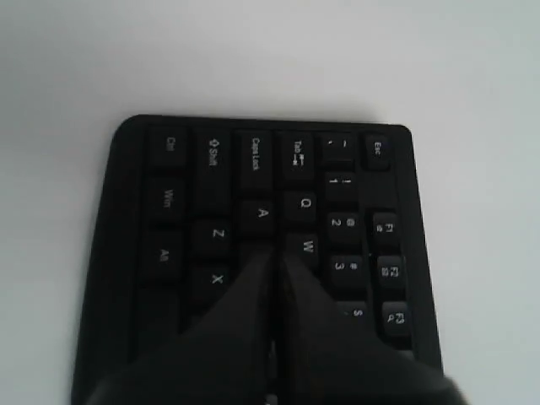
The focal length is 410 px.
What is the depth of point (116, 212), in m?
0.175
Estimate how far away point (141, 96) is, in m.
0.205
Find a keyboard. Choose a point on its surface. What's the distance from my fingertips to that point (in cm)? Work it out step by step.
Where the fingertips would meet: at (274, 302), depth ≈ 12.0 cm
Keyboard: at (201, 191), depth ≈ 17.7 cm
Ahead = object depth − fingertip depth = 17.7 − 12.0 = 5.7 cm
Right of the fingertips ≈ -3.1 cm
Down from the fingertips ≈ -3.1 cm
Total distance = √(ahead² + right² + down²) = √(5.7² + (-3.1)² + (-3.1)²) = 7.2 cm
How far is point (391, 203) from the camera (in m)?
0.188
